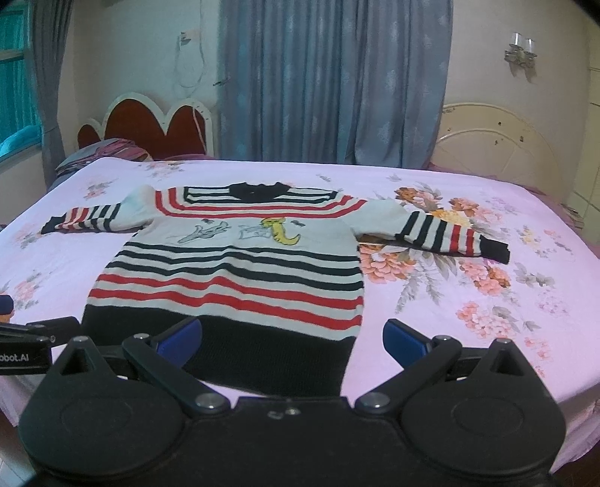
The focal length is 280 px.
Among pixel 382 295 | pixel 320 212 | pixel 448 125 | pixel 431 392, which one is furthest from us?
pixel 448 125

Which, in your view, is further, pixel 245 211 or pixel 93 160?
pixel 93 160

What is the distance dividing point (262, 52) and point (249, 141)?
630 mm

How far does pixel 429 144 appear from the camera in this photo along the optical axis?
5.136ft

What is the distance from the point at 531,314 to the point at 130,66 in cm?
257.5

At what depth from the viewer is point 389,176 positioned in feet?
2.628

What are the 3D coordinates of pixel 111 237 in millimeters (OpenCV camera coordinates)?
(-377, -36, 482)

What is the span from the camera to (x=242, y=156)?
5.988ft

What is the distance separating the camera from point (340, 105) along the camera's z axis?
1579 mm

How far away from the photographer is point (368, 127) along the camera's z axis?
1592 mm

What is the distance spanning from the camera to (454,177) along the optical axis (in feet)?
2.712

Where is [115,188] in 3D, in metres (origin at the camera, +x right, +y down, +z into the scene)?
(-0.535, -0.196, 0.692)

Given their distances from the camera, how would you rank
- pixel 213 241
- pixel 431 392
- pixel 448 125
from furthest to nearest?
pixel 448 125, pixel 213 241, pixel 431 392

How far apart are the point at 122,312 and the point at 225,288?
151mm

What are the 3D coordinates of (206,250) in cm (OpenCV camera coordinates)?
(-15.0, -0.8, 45.4)

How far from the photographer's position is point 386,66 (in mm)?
1364

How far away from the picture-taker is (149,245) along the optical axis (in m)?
0.457

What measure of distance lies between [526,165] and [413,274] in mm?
2201

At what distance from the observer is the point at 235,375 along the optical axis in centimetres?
26.5

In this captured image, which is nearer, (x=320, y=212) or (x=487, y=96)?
(x=320, y=212)

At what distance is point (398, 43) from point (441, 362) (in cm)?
188.8

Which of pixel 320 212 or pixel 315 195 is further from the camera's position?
pixel 315 195

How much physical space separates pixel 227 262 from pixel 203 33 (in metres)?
1.927
